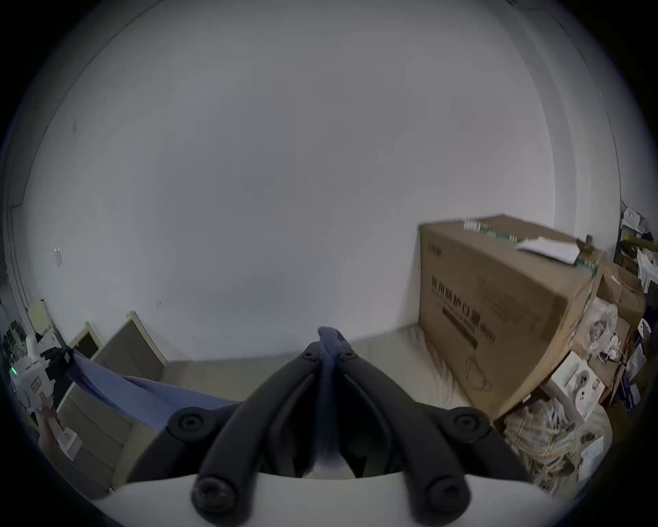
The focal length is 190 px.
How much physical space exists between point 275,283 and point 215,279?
25.5cm

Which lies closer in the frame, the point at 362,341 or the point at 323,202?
the point at 323,202

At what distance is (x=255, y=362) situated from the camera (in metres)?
0.827

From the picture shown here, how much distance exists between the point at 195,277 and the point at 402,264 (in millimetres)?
869

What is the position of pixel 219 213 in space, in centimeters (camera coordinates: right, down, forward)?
(-40.0, -18.4, 62.2)

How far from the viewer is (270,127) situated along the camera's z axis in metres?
0.537

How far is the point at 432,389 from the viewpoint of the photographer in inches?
21.08

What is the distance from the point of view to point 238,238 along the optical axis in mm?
663

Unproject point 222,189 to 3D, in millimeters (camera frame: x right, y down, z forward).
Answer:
(-377, -263, 595)

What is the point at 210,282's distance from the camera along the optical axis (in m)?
0.712

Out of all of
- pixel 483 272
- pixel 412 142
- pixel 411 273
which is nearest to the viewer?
pixel 483 272

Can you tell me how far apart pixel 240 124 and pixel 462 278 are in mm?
892

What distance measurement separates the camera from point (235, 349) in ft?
2.774

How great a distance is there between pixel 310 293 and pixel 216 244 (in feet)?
1.365

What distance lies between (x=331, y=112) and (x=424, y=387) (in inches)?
39.87

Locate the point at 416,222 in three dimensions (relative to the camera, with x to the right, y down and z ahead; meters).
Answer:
(0.340, -0.162, 0.701)

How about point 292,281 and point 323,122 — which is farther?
point 292,281

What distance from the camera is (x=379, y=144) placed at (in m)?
0.586

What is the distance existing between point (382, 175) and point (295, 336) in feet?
2.466

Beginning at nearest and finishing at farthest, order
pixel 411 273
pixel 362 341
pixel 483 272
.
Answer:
pixel 483 272 → pixel 411 273 → pixel 362 341

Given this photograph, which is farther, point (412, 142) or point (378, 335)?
point (378, 335)

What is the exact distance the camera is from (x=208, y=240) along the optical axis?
25.67 inches

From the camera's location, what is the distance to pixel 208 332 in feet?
2.627
